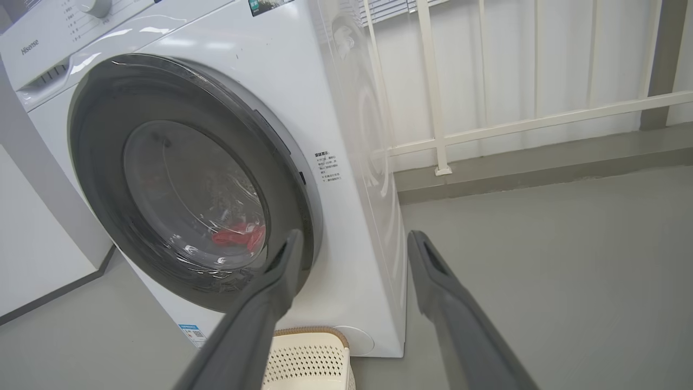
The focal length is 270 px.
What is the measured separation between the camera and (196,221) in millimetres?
595

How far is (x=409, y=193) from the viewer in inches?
43.10

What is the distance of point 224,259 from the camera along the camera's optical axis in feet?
1.797

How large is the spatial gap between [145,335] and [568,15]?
1.836 meters

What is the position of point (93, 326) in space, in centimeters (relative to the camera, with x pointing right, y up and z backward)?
(-101.9, -54.8, -101.7)

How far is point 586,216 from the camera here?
757 mm

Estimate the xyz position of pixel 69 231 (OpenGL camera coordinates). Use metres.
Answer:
(-1.447, -0.208, -1.323)

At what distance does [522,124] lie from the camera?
0.997 metres

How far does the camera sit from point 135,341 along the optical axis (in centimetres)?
86.7

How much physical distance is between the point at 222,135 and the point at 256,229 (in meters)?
0.240

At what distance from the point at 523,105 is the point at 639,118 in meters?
0.454

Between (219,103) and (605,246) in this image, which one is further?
(605,246)

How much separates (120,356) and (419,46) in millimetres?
1489

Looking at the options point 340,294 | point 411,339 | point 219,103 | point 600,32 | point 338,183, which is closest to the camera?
point 219,103

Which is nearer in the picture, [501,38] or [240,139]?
[240,139]

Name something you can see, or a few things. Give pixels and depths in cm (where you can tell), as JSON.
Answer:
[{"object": "white panel", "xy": [32, 249]}, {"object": "white railing", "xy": [487, 130], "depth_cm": 103.0}]

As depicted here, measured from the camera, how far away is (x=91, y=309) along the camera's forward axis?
1.147m

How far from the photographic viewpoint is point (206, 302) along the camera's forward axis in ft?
1.731
